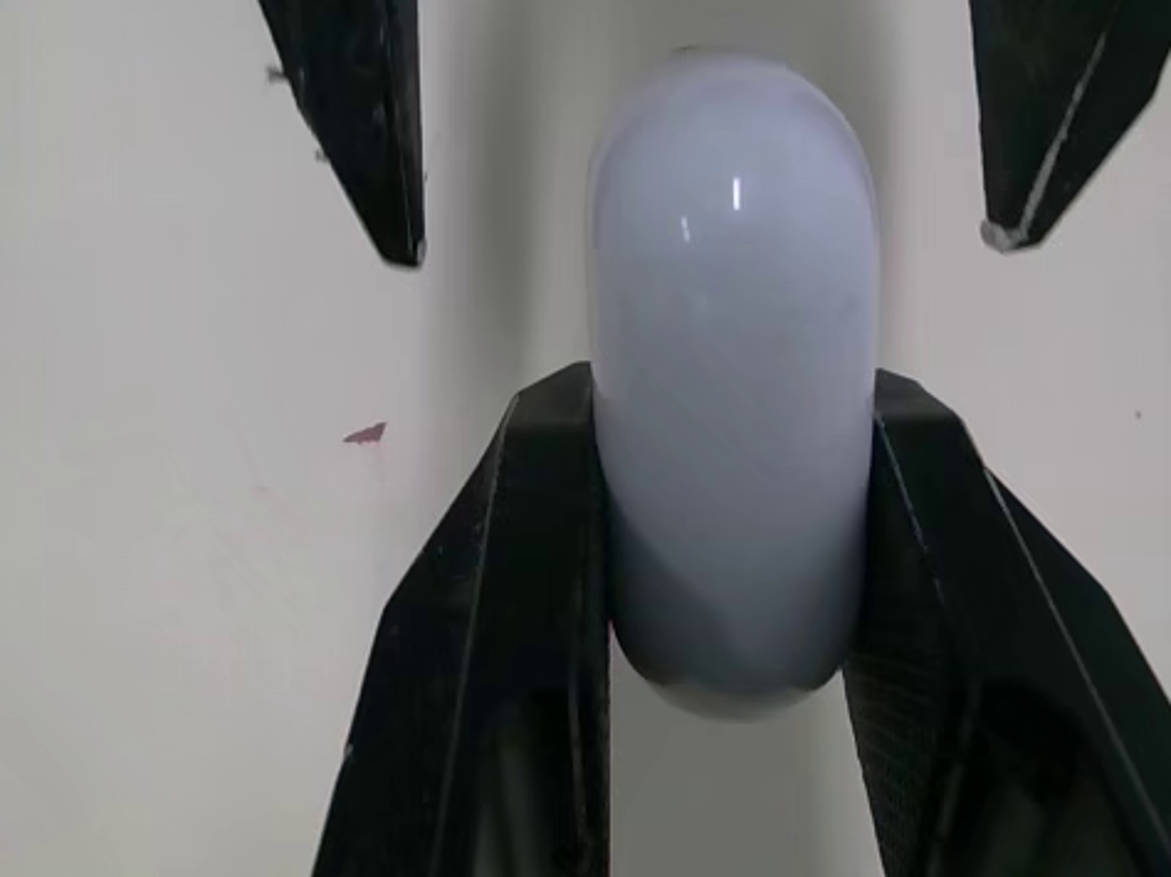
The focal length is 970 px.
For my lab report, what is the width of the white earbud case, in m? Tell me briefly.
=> About 0.020 m across.
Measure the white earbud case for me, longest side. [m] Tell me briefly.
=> Roughly 0.050 m.
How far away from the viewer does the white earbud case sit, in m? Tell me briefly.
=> Estimated at 0.065 m.
